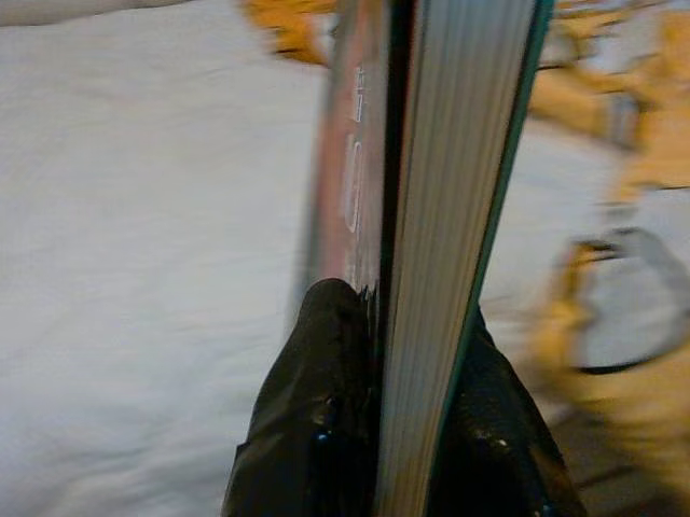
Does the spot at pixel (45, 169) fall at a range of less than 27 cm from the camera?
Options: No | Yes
No
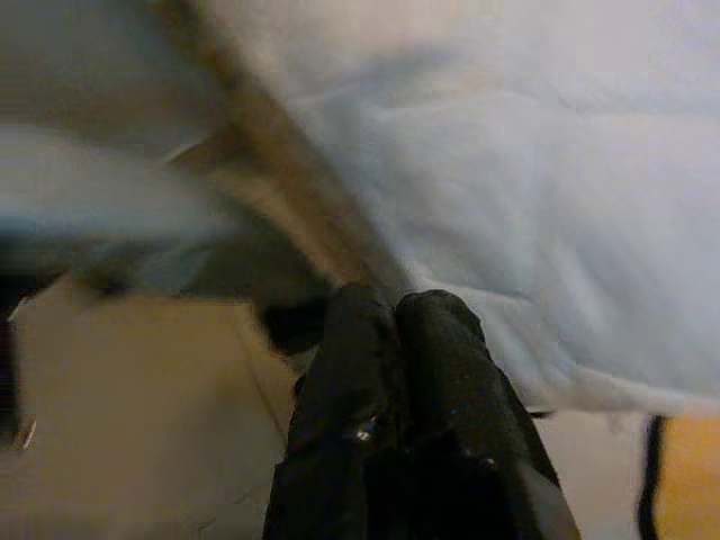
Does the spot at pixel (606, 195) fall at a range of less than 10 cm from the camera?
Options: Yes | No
No
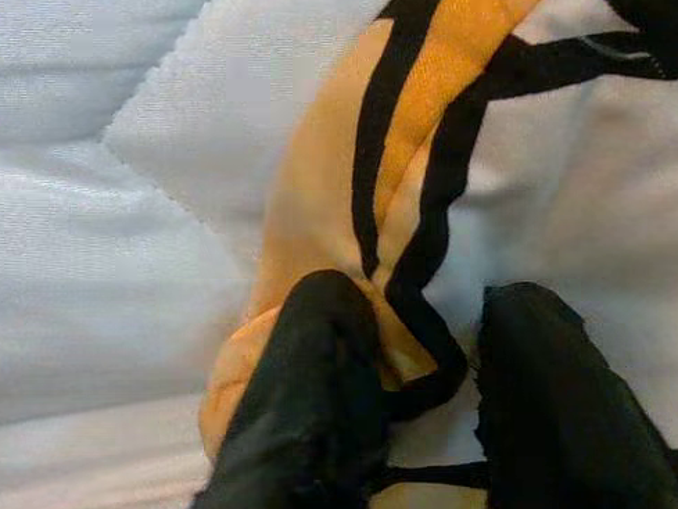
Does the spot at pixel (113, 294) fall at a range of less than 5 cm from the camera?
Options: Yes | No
No
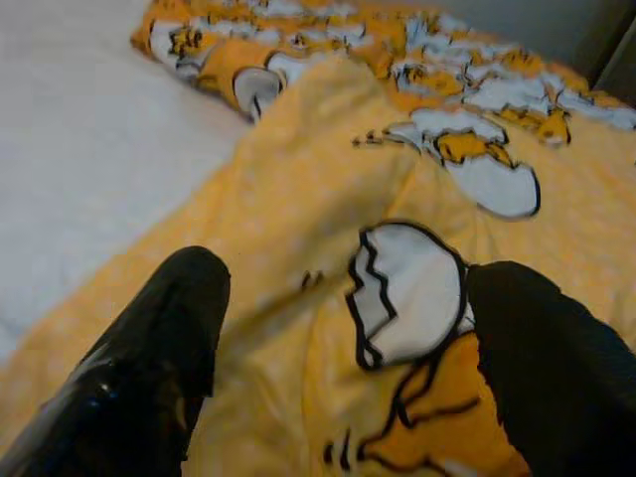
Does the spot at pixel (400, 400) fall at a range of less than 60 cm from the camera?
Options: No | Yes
Yes
